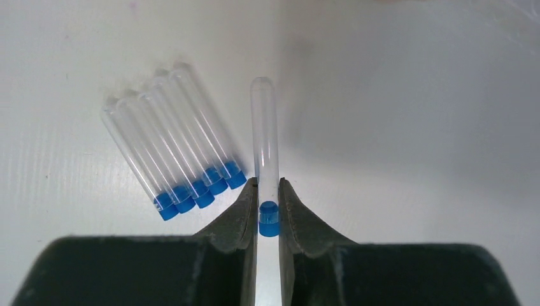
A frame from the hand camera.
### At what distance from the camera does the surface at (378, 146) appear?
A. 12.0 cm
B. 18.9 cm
B. 18.9 cm

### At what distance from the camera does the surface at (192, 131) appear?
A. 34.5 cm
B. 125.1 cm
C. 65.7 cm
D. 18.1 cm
D. 18.1 cm

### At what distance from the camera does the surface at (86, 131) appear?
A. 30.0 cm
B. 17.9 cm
B. 17.9 cm

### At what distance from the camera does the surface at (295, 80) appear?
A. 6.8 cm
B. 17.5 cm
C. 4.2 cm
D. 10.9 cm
B. 17.5 cm

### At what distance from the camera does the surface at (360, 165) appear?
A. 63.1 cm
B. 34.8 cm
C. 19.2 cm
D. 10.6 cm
C. 19.2 cm

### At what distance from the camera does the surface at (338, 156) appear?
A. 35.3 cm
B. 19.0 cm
B. 19.0 cm

